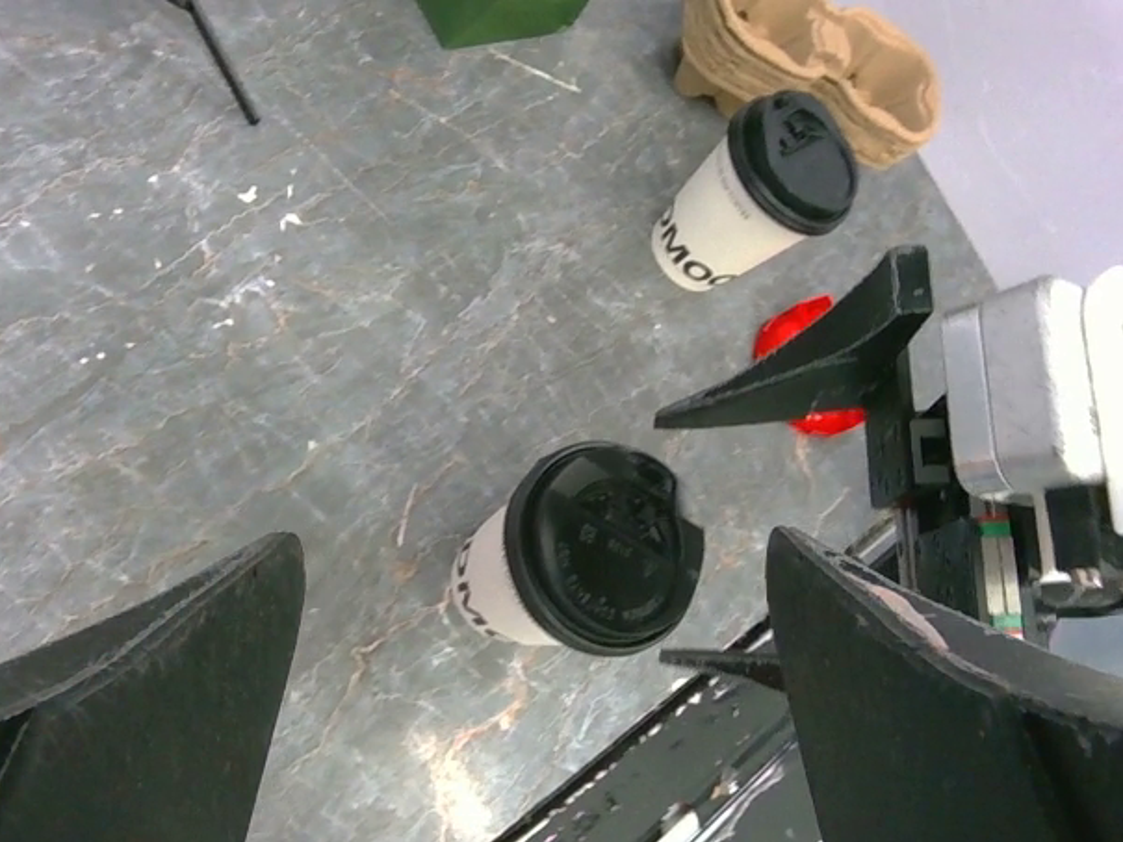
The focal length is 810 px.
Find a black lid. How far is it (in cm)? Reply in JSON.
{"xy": [793, 158], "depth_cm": 45.6}
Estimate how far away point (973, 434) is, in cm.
16.4
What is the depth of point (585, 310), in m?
0.507
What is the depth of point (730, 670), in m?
0.270
